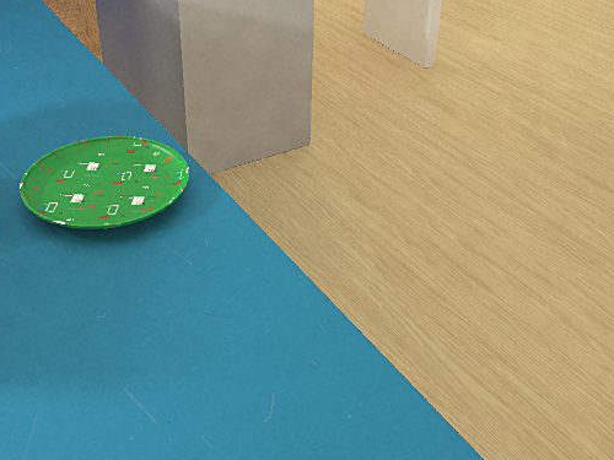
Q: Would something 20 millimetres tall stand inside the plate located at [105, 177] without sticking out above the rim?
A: No
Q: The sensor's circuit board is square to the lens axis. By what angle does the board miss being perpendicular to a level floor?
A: 36 deg
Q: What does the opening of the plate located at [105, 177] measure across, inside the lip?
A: 167 millimetres
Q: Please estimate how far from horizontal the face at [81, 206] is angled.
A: 0 deg
